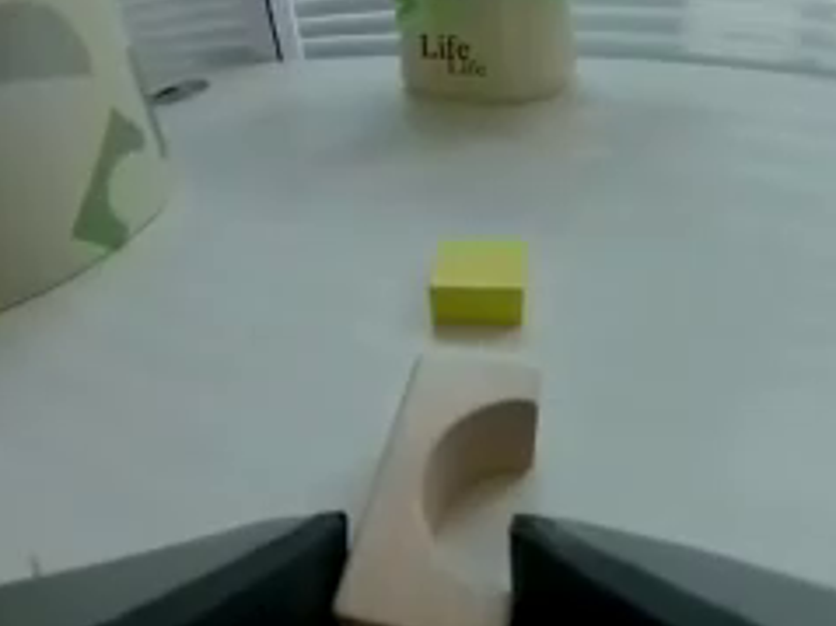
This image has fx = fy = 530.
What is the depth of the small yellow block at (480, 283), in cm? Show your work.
Real size ≈ 2.9 cm
Edge pixels: (431, 283), (522, 283)
Size in the image = 522 − 431 = 91 px
Depth = focal length × real size ÷ size in the image = 530 × 2.9 ÷ 91 = 16.9 cm
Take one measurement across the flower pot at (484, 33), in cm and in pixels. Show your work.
Real size ≈ 11.3 cm
Edge pixels: (400, 41), (571, 41)
Size in the image = 571 − 400 = 171 px
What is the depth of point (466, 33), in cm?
31.5
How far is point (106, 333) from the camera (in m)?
0.18
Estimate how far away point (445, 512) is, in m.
0.12
